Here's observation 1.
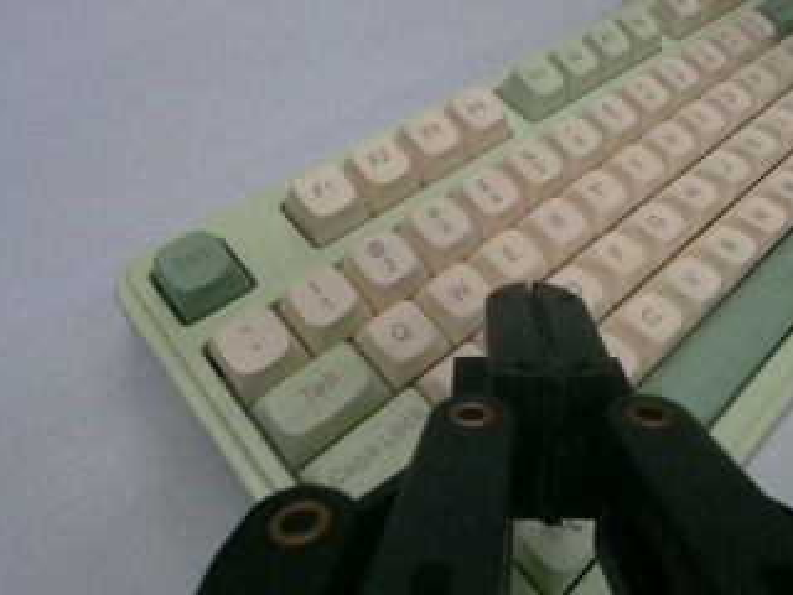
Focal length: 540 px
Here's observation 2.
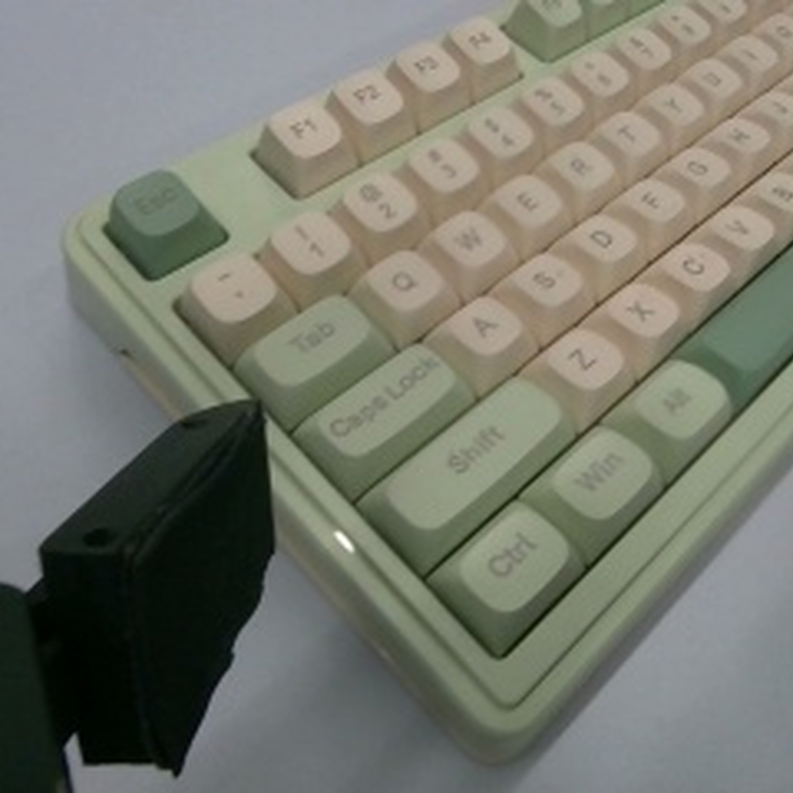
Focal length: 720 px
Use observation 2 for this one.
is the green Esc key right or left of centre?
left

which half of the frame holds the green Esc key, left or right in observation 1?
left

